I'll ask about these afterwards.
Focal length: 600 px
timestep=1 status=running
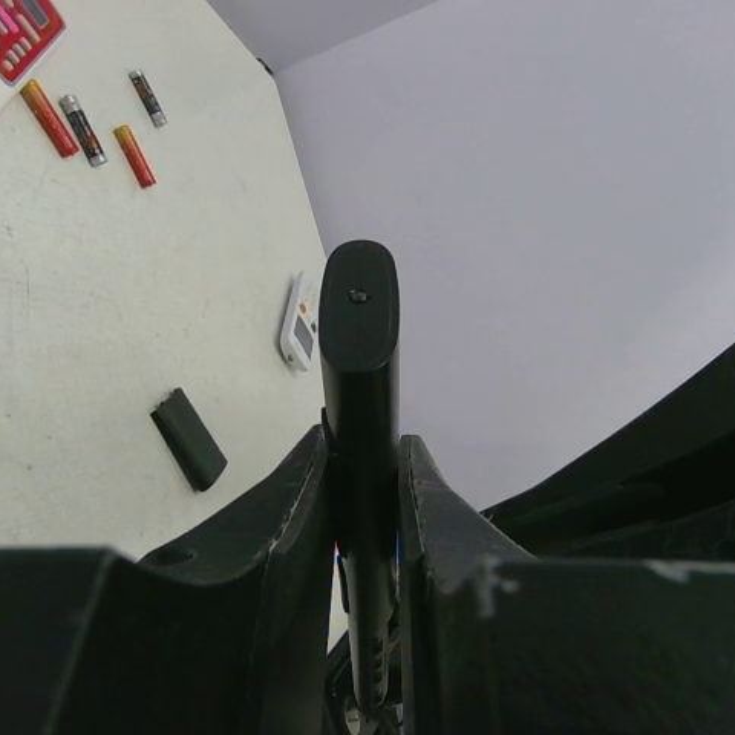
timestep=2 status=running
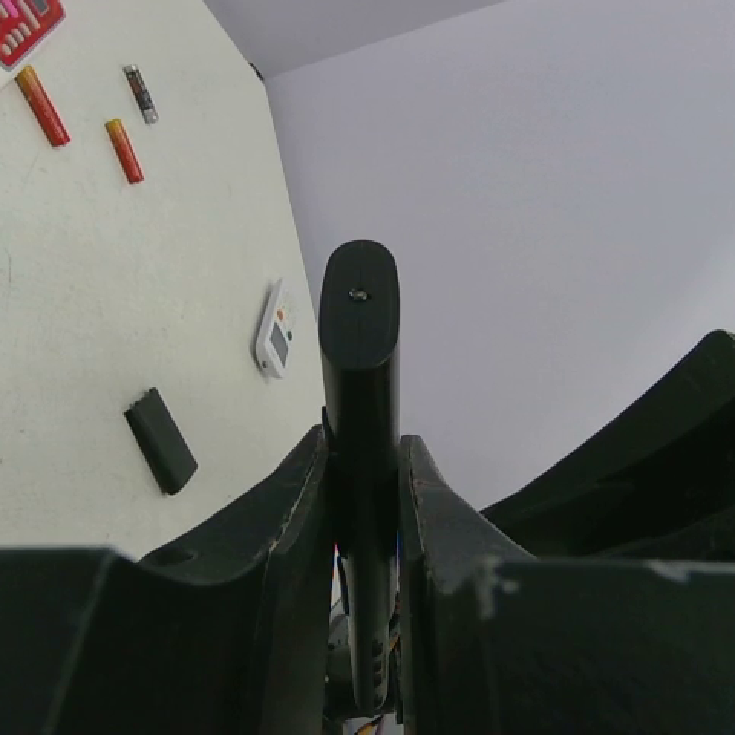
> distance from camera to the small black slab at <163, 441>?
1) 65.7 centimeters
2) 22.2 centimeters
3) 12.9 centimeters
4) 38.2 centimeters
4) 38.2 centimeters
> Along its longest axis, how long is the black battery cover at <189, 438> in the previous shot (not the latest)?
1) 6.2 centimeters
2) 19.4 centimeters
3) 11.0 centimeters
1) 6.2 centimeters
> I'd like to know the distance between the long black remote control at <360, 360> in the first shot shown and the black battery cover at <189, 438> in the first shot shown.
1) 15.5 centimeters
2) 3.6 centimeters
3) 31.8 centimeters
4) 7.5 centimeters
3) 31.8 centimeters
